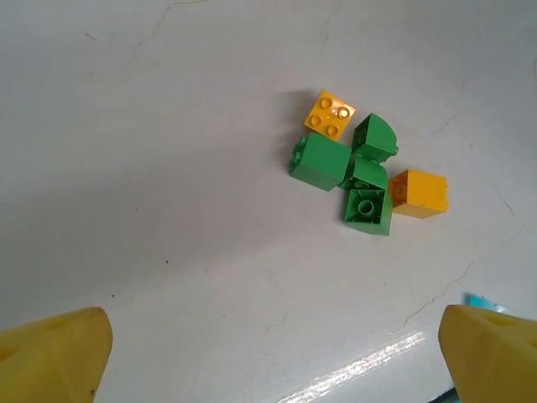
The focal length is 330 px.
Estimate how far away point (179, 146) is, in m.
0.28
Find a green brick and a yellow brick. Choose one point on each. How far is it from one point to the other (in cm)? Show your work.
Green brick: at (320, 161), depth ≈ 26.8 cm
Yellow brick: at (329, 117), depth ≈ 27.5 cm
Gap in the image plane ≈ 3.8 cm
Depth gap = 27.5 - 26.8 = 0.7 cm
Total distance = sqrt(gap in the image plane^2 + depth gap^2) = sqrt(3.8^2 + 0.7^2) = 3.9 cm
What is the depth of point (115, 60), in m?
0.28
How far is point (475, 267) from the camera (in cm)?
31.1
